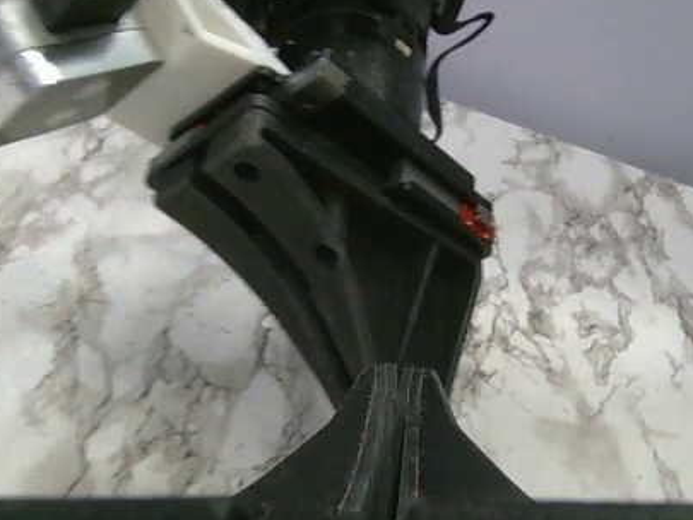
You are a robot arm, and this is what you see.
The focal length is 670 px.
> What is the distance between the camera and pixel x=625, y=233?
53.8 cm
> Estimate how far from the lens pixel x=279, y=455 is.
31.0 cm
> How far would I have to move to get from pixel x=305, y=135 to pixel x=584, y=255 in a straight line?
36.2 cm
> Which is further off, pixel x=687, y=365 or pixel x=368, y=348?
Pixel x=687, y=365
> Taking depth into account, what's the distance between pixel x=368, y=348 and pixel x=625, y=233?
40.5 cm
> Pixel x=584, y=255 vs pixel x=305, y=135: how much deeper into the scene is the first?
30.5 cm
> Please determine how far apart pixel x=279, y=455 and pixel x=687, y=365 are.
28.0 cm
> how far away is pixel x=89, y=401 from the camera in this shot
31.5 cm
